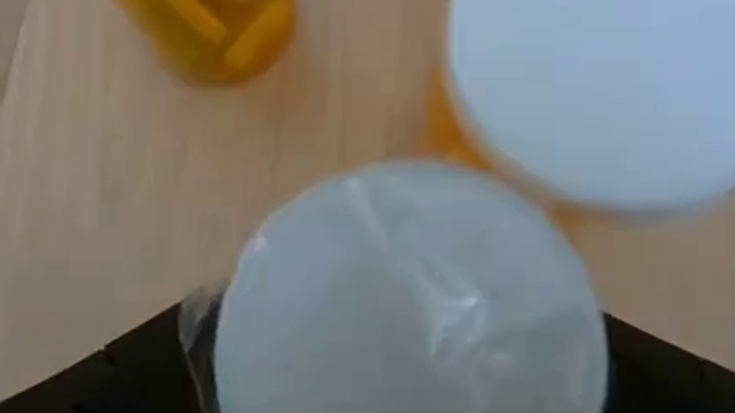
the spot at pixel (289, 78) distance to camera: 14.1 cm
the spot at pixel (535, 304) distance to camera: 6.5 cm
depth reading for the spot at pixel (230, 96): 14.0 cm
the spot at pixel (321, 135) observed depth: 13.9 cm
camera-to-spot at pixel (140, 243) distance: 13.3 cm
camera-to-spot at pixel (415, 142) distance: 14.0 cm
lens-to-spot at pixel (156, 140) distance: 13.7 cm
